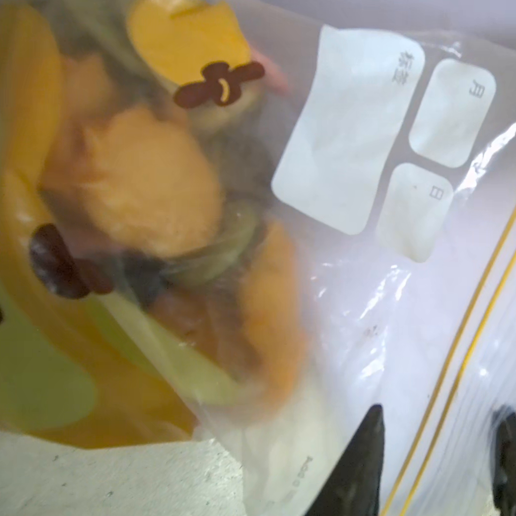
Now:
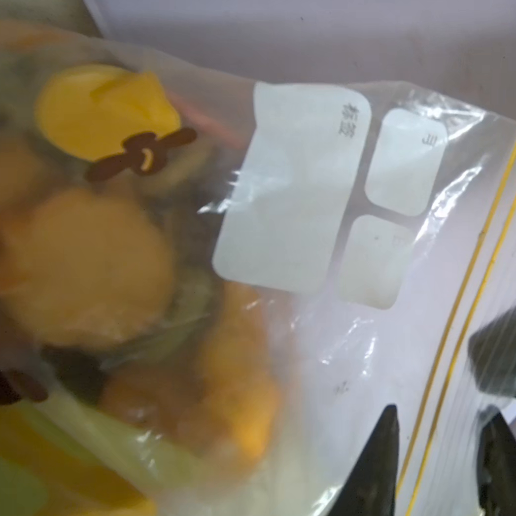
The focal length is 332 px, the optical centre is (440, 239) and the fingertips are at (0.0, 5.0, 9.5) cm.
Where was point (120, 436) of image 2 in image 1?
[169, 342]
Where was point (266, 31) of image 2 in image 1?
out of view
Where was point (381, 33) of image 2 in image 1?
[413, 12]
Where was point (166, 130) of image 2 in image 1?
[238, 62]
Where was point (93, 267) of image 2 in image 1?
[161, 180]
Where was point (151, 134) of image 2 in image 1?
[225, 65]
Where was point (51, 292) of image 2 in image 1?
[124, 192]
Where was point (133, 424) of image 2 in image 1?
[179, 334]
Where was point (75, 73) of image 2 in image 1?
out of view
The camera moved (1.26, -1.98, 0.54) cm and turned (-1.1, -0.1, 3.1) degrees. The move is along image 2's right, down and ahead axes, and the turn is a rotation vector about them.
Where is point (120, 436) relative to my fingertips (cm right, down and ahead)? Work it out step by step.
In image 1: (169, 342)
Lens distortion: small
Corrected for the turn = (169, 342) rotated by (1.1, 0.1, -3.1) degrees = (177, 349)
Shift in y = 349 − 436 = -87 px
Pixels from centre = 349 − 239 = 110 px
Depth = (focal length × move down − pixels from centre × move ahead) / shift = (332 × (-1.98) − 110 × 0.54) / (-87) = (-657.36 − 59.4) / (-87) = -716.76 / (-87) = 8.2 cm
Right of the camera ≈ -8.0 cm
Down from the camera ≈ 4.6 cm
Offset = (right, down, depth) − fingertips = (-8.0, 4.6, 8.2) − (0.0, 5.0, 9.5) = (-8.0, -0.4, -1.3) cm
Between the fingers? no
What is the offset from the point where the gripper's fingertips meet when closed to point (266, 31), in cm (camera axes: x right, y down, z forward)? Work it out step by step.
In image 1: out of view, so can't triangulate
Depth by eye ≈ 16.6 cm
Right of the camera ≈ -8.7 cm
Down from the camera ≈ -9.7 cm
Offset = (right, down, depth) − fingertips = (-8.7, -9.7, 16.6) − (0.0, 5.0, 9.5) = (-8.7, -14.7, 7.1) cm
Between the fingers? no
